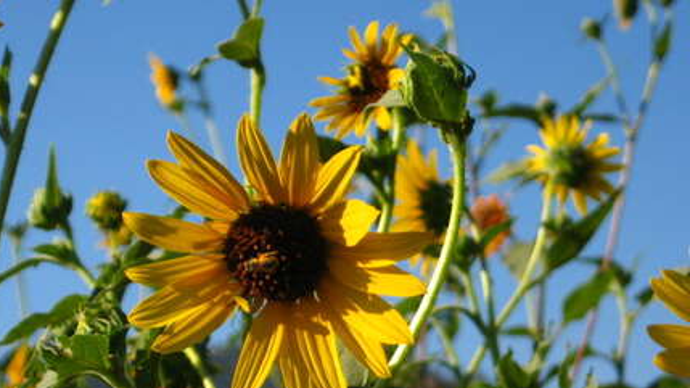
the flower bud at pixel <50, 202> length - 31 millimeters
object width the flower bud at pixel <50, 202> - 16 millimeters
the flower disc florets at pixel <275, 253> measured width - 30 millimeters
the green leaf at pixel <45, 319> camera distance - 555 millimeters
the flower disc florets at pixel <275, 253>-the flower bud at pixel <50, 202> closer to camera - the flower disc florets
